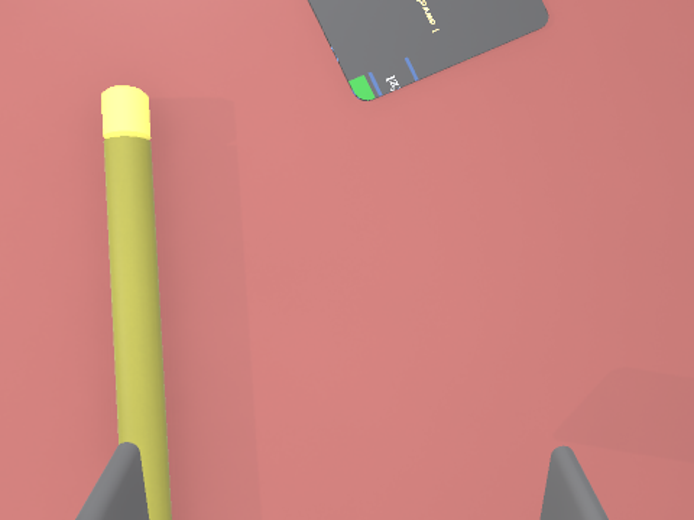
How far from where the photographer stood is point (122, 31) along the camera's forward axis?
4.78 inches

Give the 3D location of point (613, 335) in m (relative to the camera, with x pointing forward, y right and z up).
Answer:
(0.137, 0.064, -0.018)

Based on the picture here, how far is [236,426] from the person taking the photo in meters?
0.12

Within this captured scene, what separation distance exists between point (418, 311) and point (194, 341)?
4.8cm

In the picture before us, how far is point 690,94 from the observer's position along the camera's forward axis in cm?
14.7

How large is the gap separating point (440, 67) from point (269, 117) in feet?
0.14

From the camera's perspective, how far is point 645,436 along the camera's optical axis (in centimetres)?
13.7

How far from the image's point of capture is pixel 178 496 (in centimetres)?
11.6

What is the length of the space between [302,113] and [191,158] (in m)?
0.03

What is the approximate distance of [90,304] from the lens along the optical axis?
4.56 inches

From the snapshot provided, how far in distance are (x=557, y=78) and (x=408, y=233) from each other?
0.06m

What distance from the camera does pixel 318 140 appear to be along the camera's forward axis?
127 mm

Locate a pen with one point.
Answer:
[136, 289]

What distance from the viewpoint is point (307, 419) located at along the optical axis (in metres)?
0.12

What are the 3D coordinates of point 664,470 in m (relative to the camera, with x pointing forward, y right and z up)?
(0.137, 0.076, -0.050)
